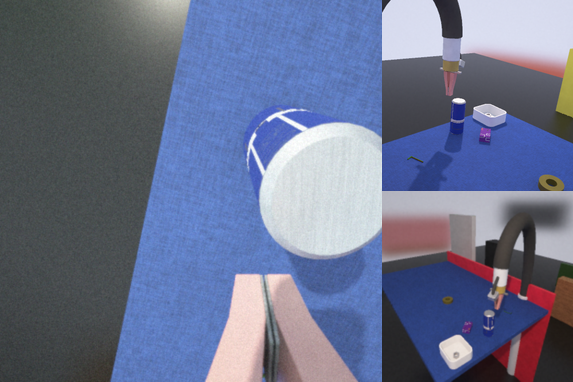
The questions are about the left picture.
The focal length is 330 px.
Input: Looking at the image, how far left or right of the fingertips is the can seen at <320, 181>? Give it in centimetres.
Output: right: 2.1 centimeters
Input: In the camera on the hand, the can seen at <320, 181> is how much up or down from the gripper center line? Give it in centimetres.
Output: up: 3.4 centimeters
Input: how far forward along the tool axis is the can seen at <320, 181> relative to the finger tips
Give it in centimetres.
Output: 2.3 centimeters
